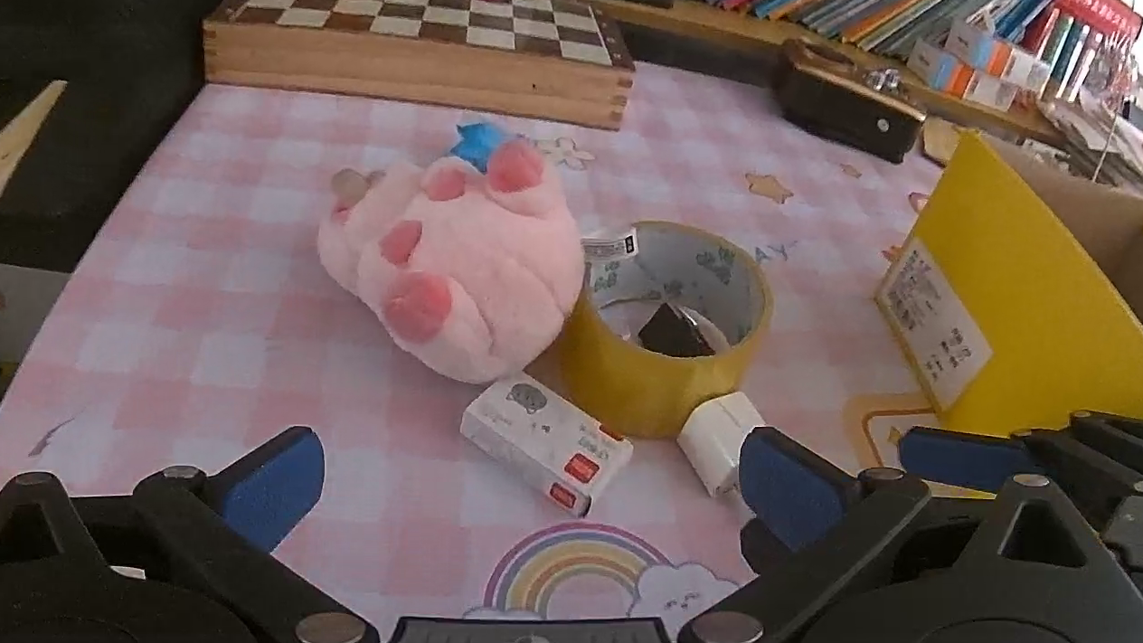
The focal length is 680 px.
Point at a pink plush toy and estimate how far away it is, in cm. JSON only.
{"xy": [469, 265], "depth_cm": 22.3}
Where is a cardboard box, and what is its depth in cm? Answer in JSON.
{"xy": [947, 73], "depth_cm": 61.3}
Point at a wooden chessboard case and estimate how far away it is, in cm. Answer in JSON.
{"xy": [349, 33], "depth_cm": 39.6}
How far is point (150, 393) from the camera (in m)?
0.23
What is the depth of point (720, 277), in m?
0.29
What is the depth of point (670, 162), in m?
0.43
